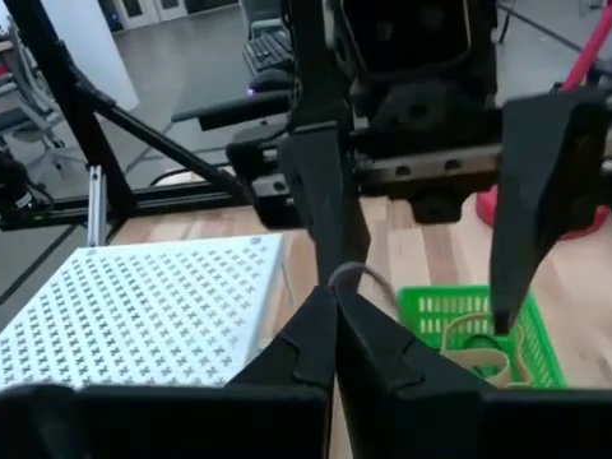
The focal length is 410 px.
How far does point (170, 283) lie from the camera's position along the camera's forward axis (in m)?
0.337

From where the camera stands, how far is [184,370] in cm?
26.1

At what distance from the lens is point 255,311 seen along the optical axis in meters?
0.293

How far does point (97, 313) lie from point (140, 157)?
333.9 cm

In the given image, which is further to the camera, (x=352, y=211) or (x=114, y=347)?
(x=114, y=347)

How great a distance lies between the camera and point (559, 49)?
11.959 ft

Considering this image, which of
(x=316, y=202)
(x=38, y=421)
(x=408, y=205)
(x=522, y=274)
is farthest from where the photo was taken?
(x=408, y=205)

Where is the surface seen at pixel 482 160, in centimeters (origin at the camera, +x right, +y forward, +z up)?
(7.2, 17.1, 2.8)

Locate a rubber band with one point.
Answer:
[360, 276]

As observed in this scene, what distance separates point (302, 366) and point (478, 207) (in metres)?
0.552

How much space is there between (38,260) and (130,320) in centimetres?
249.8

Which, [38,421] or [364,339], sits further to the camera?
[364,339]

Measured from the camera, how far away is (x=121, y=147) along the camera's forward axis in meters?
3.626

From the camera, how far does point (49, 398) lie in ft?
0.112

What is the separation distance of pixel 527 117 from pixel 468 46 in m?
0.043

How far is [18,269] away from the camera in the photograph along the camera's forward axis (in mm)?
2324

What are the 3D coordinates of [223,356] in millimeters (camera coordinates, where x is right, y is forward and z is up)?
(-53, 264, -82)

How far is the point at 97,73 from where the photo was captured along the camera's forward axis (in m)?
4.057
